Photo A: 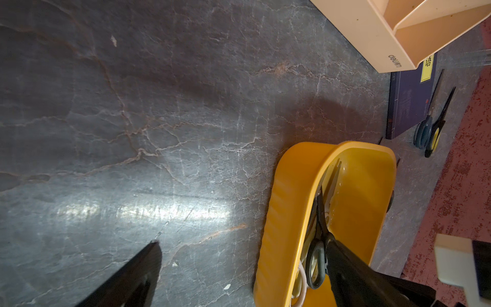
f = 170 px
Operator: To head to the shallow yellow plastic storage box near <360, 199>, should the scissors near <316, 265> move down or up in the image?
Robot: up
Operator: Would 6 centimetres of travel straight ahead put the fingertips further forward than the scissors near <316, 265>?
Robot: No.
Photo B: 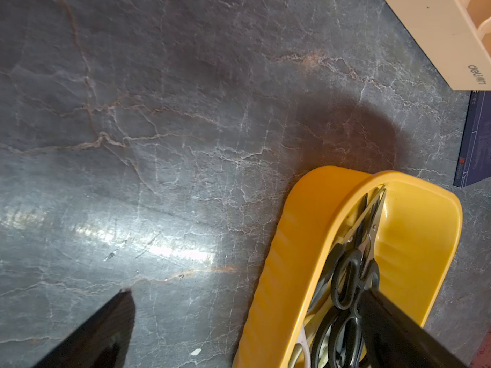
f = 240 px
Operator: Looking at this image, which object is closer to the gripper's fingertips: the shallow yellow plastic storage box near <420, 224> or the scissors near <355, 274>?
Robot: scissors
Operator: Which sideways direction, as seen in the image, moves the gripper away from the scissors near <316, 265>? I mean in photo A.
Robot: left
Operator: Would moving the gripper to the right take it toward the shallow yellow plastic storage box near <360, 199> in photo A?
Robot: Yes.
